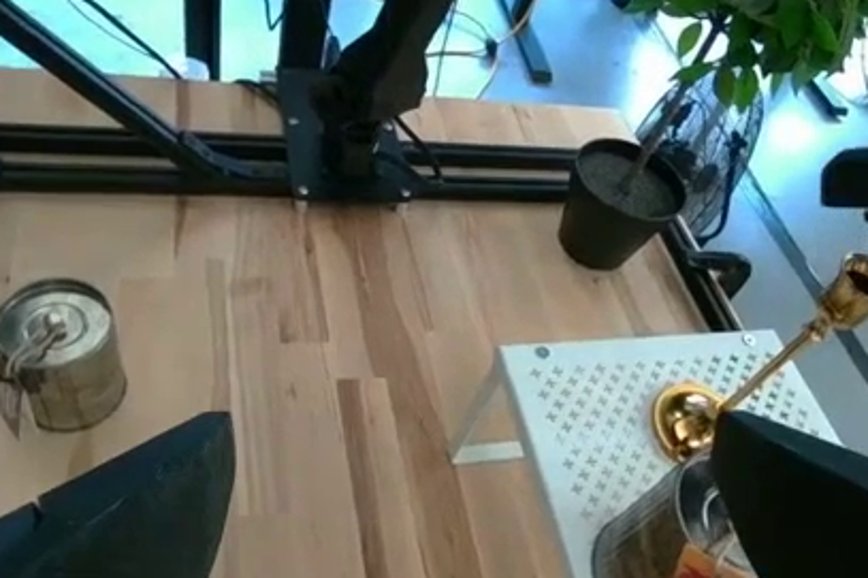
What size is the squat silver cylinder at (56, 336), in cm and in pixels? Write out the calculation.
Physical span ≈ 11.3 cm
Endpoints: (51, 279), (65, 430)
Span in the image = √((65 - 51)² + (430 - 279)²) = 152 px
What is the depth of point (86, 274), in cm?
60.8
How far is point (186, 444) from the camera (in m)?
0.091
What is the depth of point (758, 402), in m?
0.483
